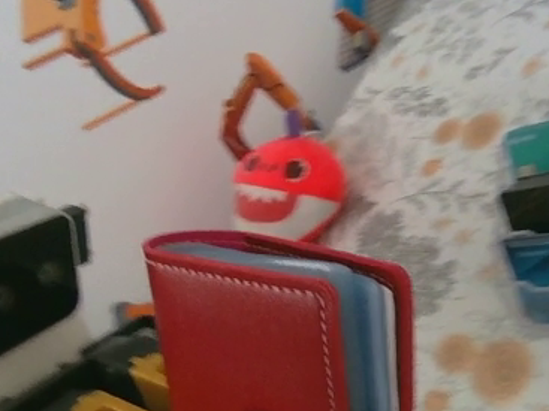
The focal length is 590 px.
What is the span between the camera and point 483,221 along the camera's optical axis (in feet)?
1.507

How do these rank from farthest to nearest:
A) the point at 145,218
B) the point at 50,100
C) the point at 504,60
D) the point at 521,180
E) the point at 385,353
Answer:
the point at 145,218
the point at 50,100
the point at 504,60
the point at 521,180
the point at 385,353

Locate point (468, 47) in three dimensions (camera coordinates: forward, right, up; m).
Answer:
(0.586, 0.194, 0.157)

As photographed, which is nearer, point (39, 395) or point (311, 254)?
point (311, 254)

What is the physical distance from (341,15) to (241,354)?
0.709 meters

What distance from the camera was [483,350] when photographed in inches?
15.80

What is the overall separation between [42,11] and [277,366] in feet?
1.954

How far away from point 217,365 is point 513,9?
52.4 centimetres

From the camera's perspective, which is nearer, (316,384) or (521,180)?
(316,384)

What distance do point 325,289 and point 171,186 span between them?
24.24 inches

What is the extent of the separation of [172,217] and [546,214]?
47.9 cm

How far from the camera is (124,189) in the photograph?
0.703 meters

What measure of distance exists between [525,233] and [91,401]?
0.281m

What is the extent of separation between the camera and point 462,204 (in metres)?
0.487

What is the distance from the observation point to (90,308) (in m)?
0.710

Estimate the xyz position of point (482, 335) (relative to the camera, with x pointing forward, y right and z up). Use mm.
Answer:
(409, 149, -93)

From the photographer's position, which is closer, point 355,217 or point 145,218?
point 355,217

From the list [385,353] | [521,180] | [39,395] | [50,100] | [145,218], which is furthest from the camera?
[145,218]

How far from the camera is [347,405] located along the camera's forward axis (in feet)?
0.445

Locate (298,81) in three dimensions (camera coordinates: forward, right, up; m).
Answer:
(0.779, 0.032, 0.161)

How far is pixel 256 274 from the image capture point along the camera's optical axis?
13.9cm

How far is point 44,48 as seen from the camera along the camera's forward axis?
2.100ft

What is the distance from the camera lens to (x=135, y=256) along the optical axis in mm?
722
